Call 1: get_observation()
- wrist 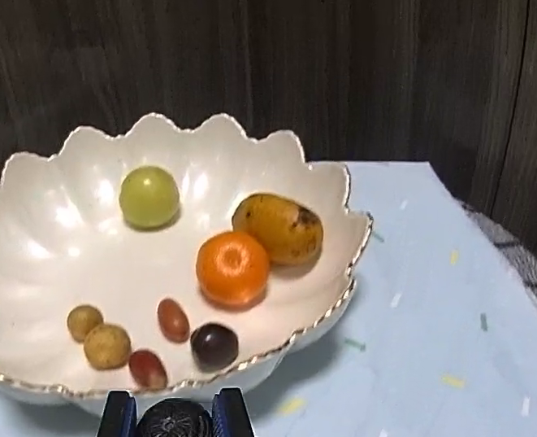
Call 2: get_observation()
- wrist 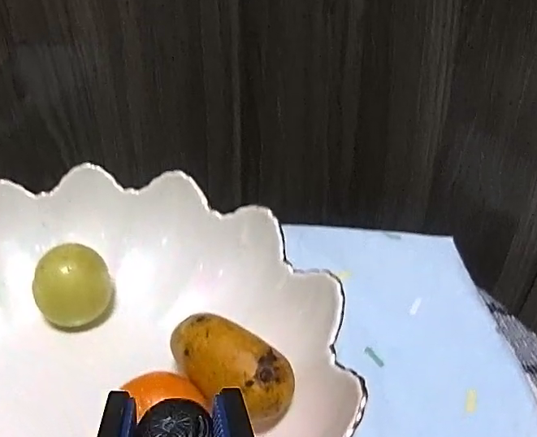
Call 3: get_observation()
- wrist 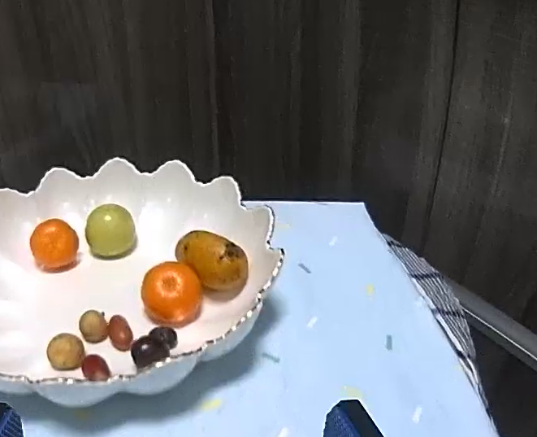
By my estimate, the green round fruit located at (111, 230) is 429 mm from the camera.
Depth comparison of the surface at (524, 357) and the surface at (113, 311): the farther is the surface at (524, 357).
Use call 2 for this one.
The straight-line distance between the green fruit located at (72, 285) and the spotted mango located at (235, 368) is 114 mm.
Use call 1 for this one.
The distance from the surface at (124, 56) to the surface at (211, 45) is 125 mm.
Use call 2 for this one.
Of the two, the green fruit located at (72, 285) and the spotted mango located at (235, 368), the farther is the green fruit.
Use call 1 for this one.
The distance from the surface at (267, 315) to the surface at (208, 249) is 56 mm.
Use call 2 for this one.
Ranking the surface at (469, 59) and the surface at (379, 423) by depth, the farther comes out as the surface at (469, 59).
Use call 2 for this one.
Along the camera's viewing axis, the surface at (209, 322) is 217 mm out.
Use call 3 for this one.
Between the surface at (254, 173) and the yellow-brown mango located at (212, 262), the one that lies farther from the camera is the surface at (254, 173).
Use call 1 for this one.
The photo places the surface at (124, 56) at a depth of 554 mm.
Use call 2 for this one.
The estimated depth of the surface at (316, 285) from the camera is 235 mm.
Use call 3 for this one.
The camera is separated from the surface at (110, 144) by 657 mm.
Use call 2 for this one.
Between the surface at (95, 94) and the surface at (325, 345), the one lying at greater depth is the surface at (95, 94).
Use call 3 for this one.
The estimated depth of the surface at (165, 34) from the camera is 646 mm.
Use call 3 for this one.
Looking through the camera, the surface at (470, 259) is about 490 mm away.
